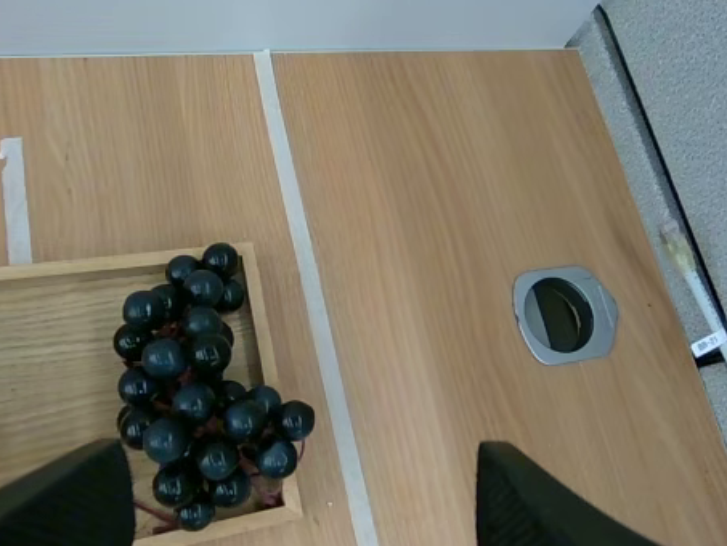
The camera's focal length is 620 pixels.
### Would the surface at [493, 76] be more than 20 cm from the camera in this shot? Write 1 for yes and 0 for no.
1

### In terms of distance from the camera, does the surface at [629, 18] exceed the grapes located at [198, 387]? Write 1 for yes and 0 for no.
1

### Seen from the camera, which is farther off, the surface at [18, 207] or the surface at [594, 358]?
The surface at [594, 358]

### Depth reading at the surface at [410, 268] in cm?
42.5 cm

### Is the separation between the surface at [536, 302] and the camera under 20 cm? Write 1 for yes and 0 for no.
0

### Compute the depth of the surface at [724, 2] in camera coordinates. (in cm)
38.7 cm

